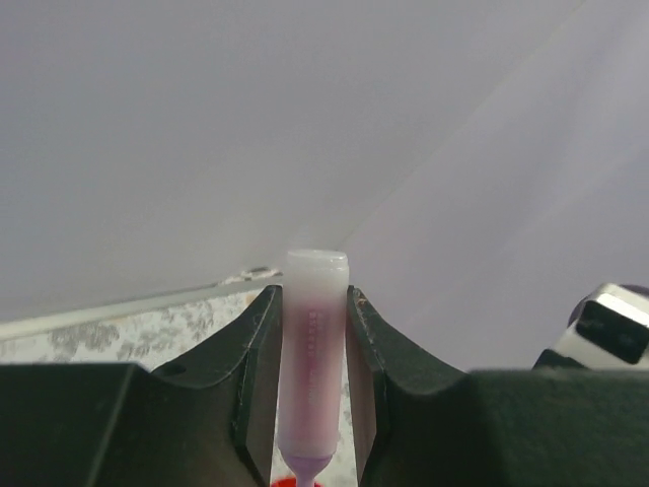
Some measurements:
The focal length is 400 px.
### Depth of pixel (464, 124) from the viewer? No need to be exact.
800 millimetres.

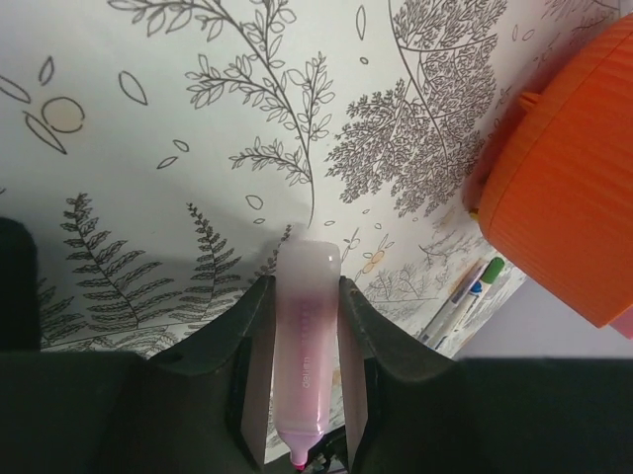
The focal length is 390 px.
### Depth of pixel (576, 284) from the viewer? No need to be exact.
182 millimetres.

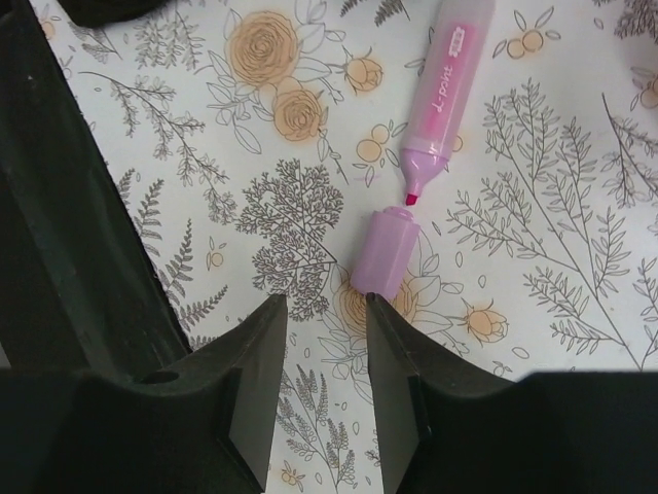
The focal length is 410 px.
### Depth of pixel (487, 101) from the viewer? No need to be exact.
194 millimetres.

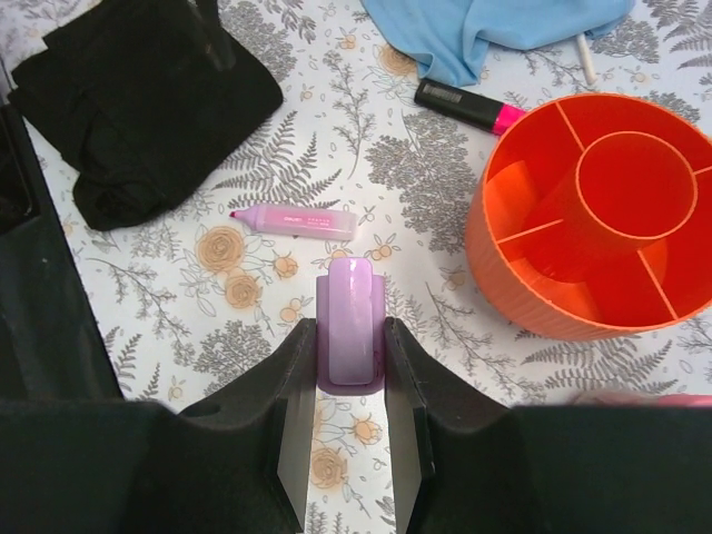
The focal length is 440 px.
### Depth of pixel (306, 30) from the viewer? No need to be exact.
412 millimetres.

